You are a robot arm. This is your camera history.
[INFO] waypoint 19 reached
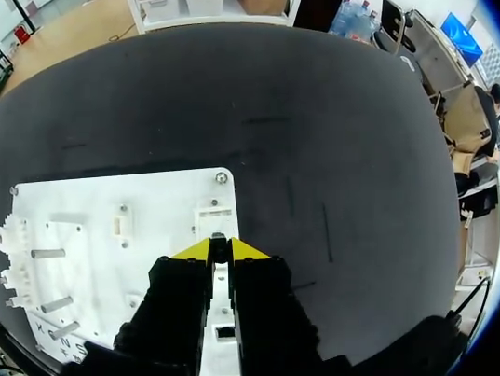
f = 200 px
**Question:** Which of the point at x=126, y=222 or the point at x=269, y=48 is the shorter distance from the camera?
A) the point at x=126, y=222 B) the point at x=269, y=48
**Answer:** A

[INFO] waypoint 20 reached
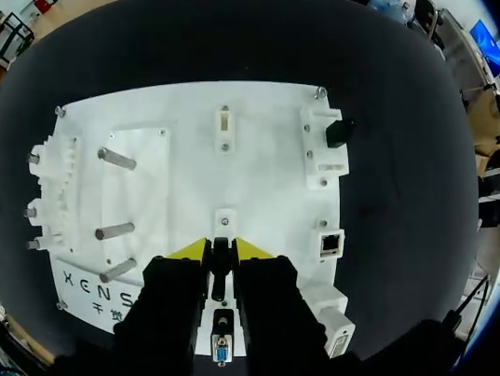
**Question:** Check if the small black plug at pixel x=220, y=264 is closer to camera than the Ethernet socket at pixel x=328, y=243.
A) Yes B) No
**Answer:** A

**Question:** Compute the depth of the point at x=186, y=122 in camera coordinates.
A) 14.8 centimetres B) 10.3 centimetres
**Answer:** A

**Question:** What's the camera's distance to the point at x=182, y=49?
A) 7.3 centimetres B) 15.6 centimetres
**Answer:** B

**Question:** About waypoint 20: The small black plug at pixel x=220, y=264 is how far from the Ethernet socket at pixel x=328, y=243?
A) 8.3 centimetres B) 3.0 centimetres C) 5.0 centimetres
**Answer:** A

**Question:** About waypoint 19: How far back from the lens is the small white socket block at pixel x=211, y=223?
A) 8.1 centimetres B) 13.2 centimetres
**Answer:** B

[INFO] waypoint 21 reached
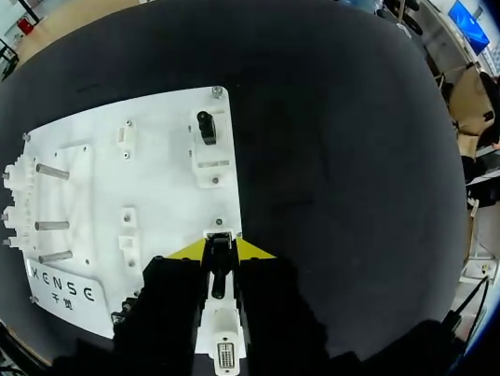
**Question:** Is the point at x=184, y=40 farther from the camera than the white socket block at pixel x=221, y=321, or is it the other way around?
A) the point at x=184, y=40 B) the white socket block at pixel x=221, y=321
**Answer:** A

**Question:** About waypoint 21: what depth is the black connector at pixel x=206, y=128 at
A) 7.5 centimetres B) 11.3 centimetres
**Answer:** B

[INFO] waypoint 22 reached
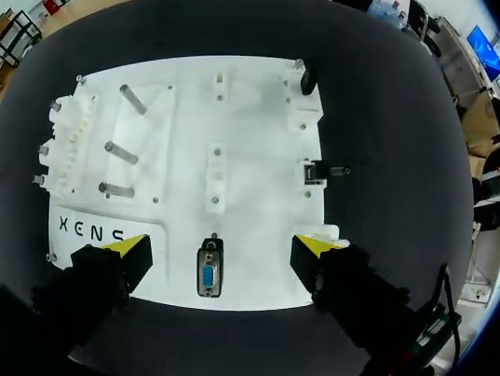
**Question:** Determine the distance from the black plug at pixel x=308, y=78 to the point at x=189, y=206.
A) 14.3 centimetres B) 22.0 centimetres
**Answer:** A

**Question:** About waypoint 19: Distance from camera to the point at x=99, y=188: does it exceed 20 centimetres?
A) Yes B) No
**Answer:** B

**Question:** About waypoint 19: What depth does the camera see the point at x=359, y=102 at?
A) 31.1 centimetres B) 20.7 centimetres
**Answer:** B

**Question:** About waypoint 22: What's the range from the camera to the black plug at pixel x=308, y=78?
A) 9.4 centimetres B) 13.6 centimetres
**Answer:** B

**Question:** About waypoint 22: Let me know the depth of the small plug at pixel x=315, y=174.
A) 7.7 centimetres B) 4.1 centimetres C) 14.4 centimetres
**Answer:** C

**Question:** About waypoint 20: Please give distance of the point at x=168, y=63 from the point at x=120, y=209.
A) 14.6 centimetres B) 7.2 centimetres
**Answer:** A

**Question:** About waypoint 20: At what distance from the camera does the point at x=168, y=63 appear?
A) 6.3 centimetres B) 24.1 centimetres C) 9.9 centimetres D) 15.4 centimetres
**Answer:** D

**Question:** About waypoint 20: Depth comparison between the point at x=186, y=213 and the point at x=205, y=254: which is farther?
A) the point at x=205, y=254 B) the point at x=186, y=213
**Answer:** B

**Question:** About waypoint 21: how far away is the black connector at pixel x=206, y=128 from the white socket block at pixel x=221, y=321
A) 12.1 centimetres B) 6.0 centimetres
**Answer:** A

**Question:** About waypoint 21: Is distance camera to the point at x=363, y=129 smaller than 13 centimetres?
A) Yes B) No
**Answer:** B

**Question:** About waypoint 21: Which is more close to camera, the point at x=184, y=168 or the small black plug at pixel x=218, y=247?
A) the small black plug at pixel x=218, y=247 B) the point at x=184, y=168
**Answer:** A

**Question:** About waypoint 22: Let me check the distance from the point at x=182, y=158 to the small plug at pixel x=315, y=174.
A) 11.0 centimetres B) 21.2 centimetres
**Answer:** A

